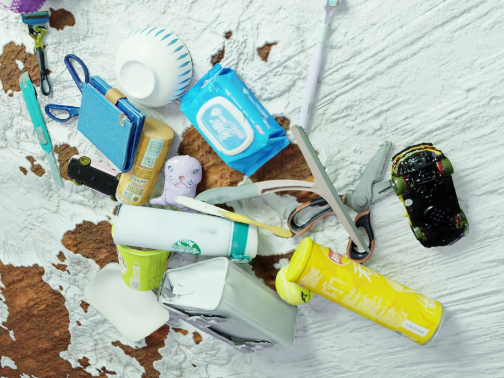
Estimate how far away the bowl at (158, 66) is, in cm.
73.1
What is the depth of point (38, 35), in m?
0.818
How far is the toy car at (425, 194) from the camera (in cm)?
65.0
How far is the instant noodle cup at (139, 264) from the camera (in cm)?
89.0
